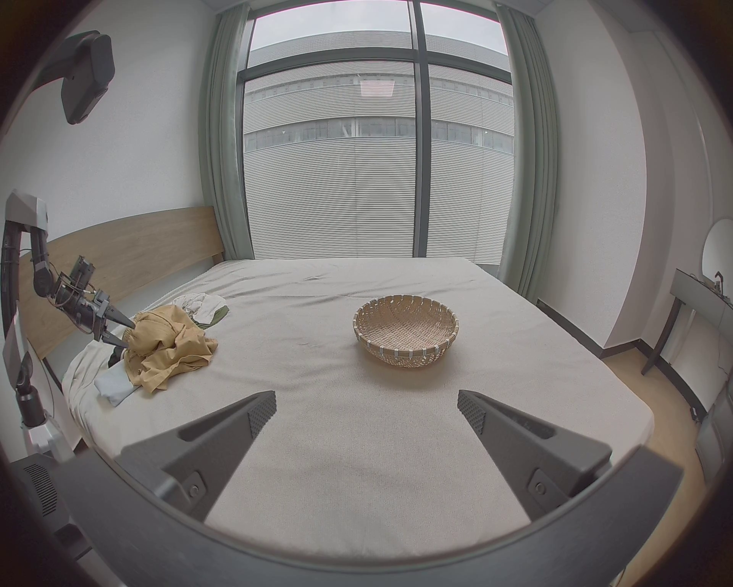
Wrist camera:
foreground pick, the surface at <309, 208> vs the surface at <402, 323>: the surface at <402, 323>
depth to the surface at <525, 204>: 114.1 centimeters
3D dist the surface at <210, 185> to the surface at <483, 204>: 212.3 centimeters
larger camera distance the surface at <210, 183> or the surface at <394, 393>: the surface at <210, 183>
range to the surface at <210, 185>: 116.9 centimeters
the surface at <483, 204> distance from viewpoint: 129.5 centimeters
